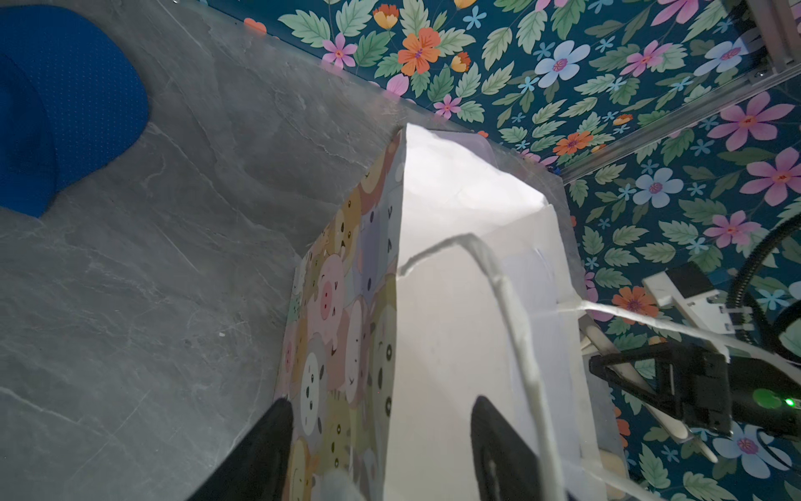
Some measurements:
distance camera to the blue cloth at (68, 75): 26cm
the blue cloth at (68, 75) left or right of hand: Left
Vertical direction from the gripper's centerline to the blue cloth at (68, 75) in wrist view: Up
